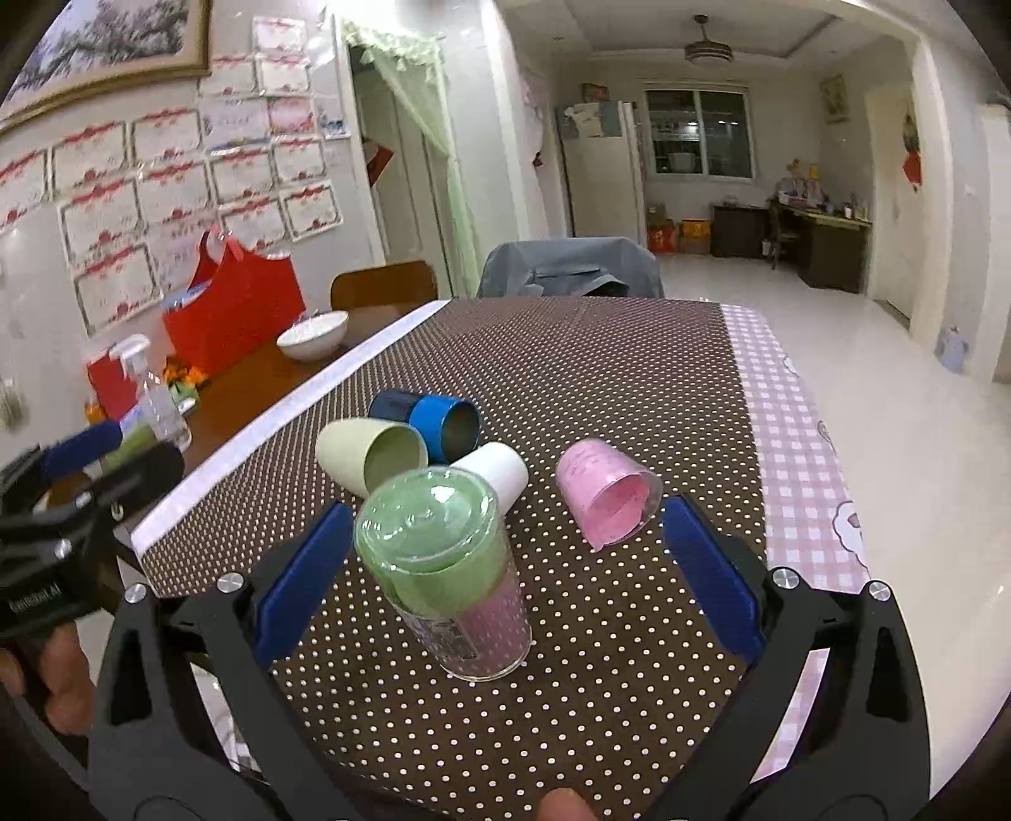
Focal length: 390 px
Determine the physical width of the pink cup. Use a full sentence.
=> The estimated width of the pink cup is 59 millimetres.
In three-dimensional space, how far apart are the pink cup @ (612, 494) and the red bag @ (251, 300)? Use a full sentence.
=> In the real scene, the pink cup @ (612, 494) and the red bag @ (251, 300) are separated by 1027 millimetres, point to point.
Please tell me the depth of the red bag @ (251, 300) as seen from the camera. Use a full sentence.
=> The estimated depth of the red bag @ (251, 300) from the camera is 872 millimetres.
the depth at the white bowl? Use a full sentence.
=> From the look of it, the white bowl is 693 millimetres from the camera.
